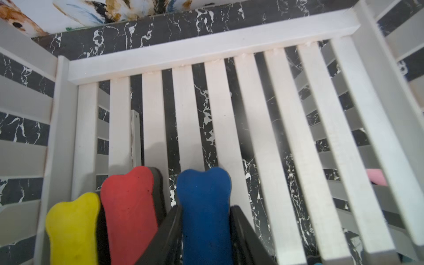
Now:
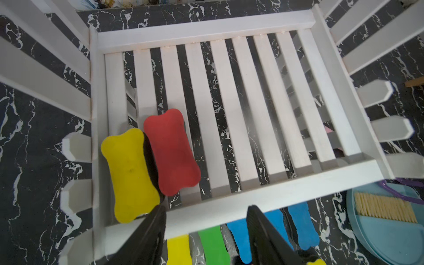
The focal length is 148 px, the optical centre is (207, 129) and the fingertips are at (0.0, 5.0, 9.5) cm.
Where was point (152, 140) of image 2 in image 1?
[108, 213]
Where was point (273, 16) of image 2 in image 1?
[295, 23]
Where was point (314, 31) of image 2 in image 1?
[358, 39]
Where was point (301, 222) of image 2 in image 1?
out of view
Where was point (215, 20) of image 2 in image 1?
[214, 34]
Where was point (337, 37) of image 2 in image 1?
[400, 50]
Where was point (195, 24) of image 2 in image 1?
[187, 43]
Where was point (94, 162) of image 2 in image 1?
[39, 236]
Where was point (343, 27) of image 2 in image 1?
[410, 33]
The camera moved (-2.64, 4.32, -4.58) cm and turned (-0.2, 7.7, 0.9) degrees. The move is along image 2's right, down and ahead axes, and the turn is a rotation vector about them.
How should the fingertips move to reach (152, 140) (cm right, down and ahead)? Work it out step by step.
In image 1: (108, 213)
Lens distortion: small
Without the rotation = (108, 213) rotated by (0.2, -7.7, -0.9) degrees = (78, 223)
Parallax in y = 223 − 140 = 83 px
Pixels from centre = 223 − 129 = 94 px
Depth = (focal length × move down − pixels from centre × move ahead) / parallax = (148 × 4.32 − 94 × (-4.58)) / 83 = (639.36 − (-430.52)) / 83 = 1069.88 / 83 = 12.9 cm
Right of the camera = (x − centre x) × depth / focal length = (152 − 207) × 12.9 / 148 = -4.8 cm
Down from the camera = (y − centre y) × depth / focal length = (140 − 129) × 12.9 / 148 = 1.0 cm
Offset = (right, down, depth) − fingertips = (-4.8, 1.0, 12.9) − (0.0, 5.0, 9.5) = (-4.8, -4.0, 3.4) cm
Is that point where the fingertips would close? no
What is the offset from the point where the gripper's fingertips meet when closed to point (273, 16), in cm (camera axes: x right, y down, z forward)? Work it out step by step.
In image 1: (295, 23)
Lens distortion: small, but non-square pixels can throw off triangulation
Estimated depth ≈ 19.3 cm
Right of the camera ≈ 8.6 cm
Down from the camera ≈ -13.7 cm
Offset = (right, down, depth) − fingertips = (8.6, -13.7, 19.3) − (0.0, 5.0, 9.5) = (8.6, -18.7, 9.8) cm
Is that point where the fingertips would close? no
